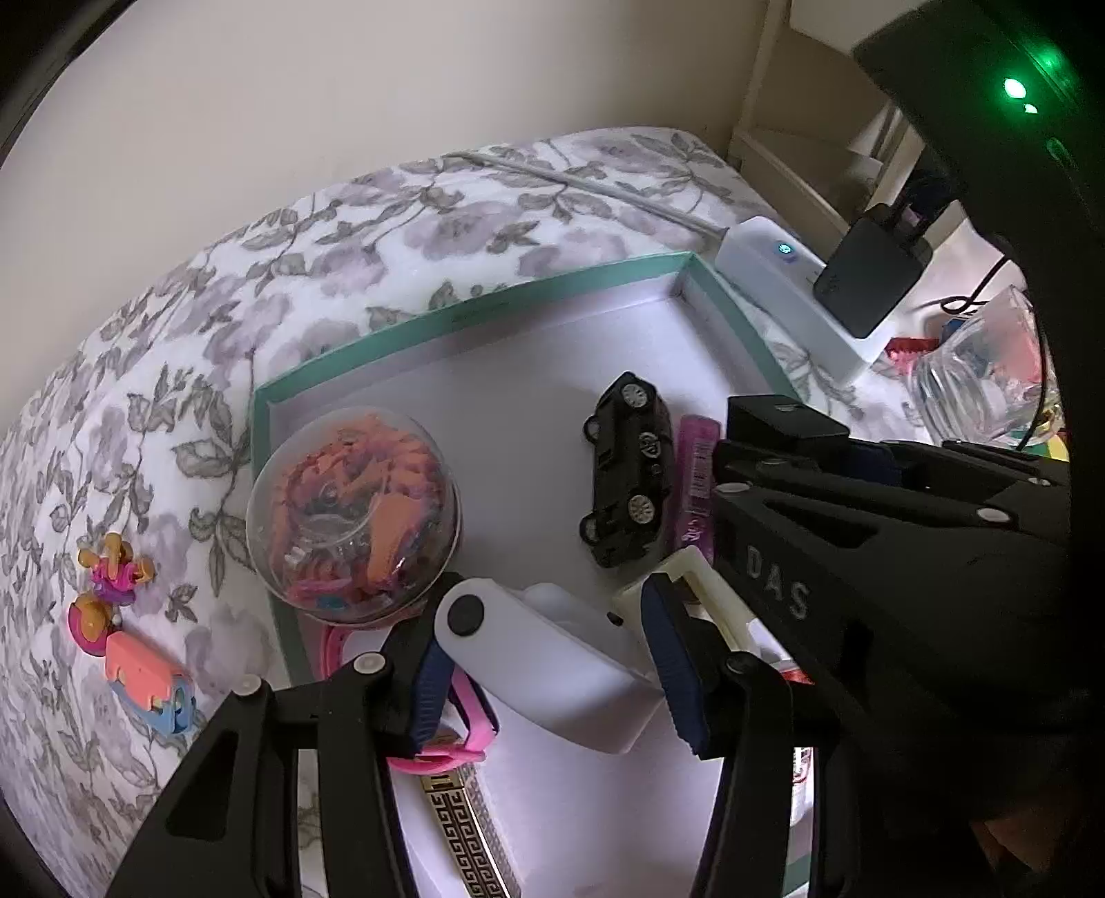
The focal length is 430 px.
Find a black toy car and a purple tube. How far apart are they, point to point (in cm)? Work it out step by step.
Black toy car: pixel (629, 470), depth: about 14.6 cm
Purple tube: pixel (693, 470), depth: about 16.4 cm
Gap across the image: about 3.0 cm
Depth gap = 16.4 - 14.6 = 1.8 cm
Distance = sqrt(gap across the image^2 + depth gap^2) = sqrt(3.0^2 + 1.8^2) = 3.5 cm
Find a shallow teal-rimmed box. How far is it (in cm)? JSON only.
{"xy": [477, 311], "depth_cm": 18.1}
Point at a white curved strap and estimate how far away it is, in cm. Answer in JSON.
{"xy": [552, 662], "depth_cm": 7.7}
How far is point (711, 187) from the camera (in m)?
0.268
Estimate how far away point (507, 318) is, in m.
0.191
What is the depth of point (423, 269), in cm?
22.2
